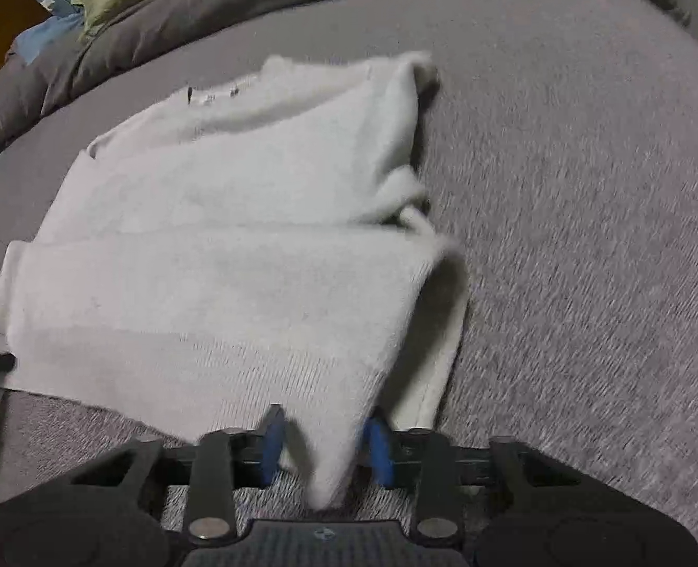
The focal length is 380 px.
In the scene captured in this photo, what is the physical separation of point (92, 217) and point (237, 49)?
1.230 ft

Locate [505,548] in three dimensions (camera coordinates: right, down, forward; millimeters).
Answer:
(26, 40, 48)

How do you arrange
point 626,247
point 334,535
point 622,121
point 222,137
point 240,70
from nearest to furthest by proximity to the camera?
point 334,535 < point 626,247 < point 622,121 < point 222,137 < point 240,70

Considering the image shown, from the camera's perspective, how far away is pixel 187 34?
0.723 m

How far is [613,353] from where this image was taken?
0.196 meters

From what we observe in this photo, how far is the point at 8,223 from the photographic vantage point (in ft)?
1.779

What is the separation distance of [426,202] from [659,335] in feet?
0.612

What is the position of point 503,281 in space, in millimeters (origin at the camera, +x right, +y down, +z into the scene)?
(97, -3, 236)

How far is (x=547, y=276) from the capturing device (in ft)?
0.753

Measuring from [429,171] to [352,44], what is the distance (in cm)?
28.4

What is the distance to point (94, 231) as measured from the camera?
1.240 feet

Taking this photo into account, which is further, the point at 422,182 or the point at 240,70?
the point at 240,70

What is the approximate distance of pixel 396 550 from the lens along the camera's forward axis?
0.051 m

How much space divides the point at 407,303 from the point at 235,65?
0.528 m

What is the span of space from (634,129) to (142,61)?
0.969m

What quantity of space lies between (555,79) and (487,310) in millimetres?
278

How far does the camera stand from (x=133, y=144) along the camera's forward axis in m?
0.457

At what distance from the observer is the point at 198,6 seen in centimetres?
68.0

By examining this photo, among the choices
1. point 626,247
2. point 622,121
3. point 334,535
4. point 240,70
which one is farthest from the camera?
point 240,70

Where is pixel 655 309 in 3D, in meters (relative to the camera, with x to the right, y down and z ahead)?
(0.196, 0.010, 0.197)

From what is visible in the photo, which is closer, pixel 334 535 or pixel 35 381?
pixel 334 535

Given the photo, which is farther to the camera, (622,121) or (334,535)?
(622,121)

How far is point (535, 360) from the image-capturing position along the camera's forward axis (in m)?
0.208
